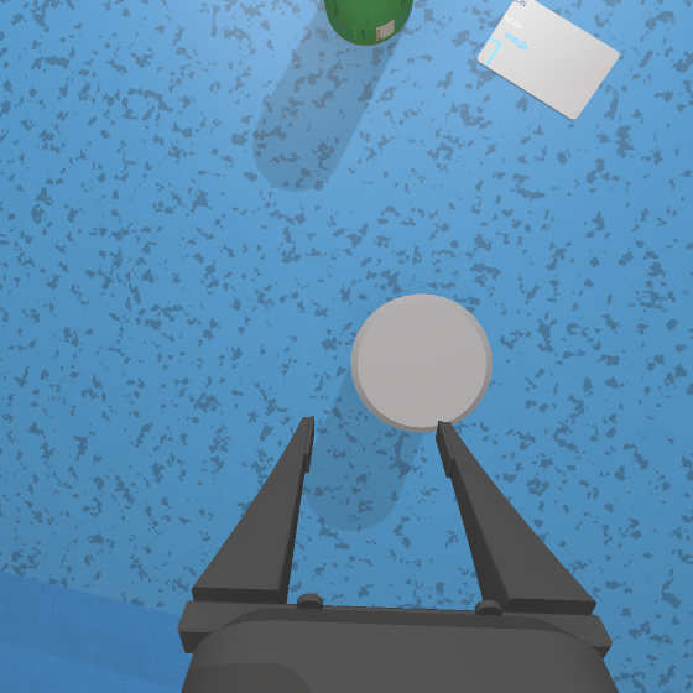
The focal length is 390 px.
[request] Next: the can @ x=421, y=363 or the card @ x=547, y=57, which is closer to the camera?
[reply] It's the can.
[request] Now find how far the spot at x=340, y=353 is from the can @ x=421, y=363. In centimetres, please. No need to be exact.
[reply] It comes to 12 centimetres.
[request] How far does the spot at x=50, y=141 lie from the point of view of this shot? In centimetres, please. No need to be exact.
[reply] 33 centimetres.
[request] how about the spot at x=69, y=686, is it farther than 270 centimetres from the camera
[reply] Nope
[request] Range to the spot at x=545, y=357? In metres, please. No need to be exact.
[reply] Approximately 0.30 metres.
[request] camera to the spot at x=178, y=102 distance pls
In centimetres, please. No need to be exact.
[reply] Estimated at 31 centimetres.
